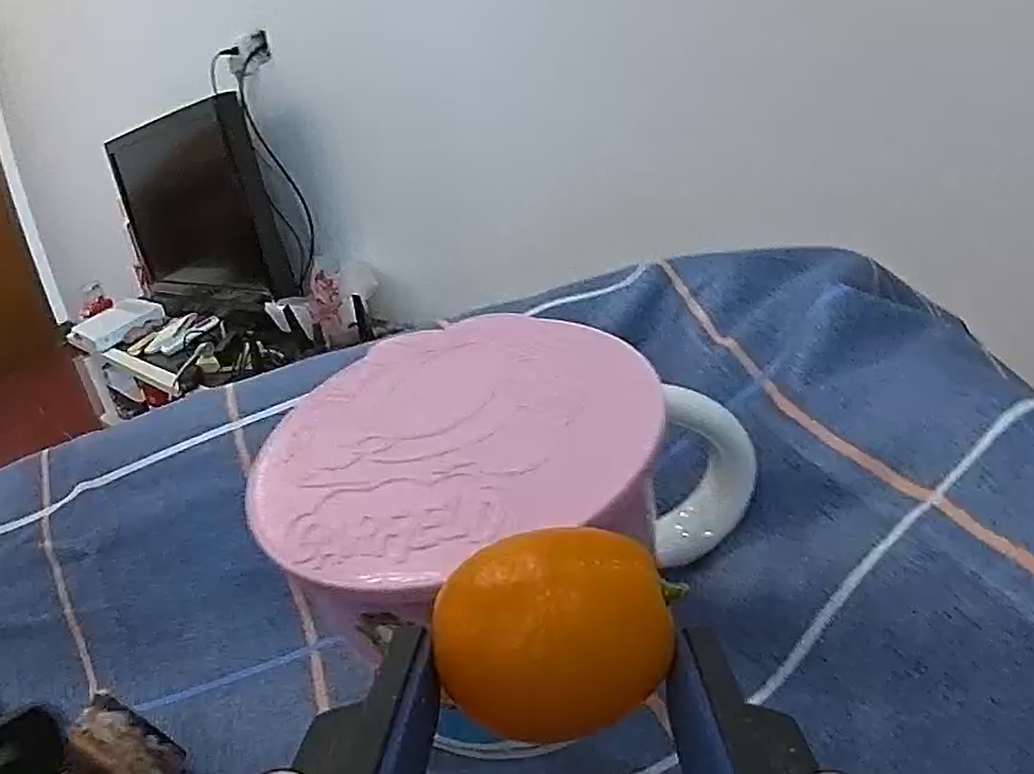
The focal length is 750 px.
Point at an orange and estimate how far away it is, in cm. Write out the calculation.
Location: (552, 635)
Edge pixels: (434, 649), (673, 622)
Size in the image = √((673 - 434)² + (649 - 622)²) = 241 px
Physical size ≈ 3.7 cm
Depth = focal length · physical size / size in the image = 750 · 3.7 / 241 = 11.5 cm
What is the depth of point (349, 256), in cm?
144.6
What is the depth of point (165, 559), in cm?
24.5
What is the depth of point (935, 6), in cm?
57.4
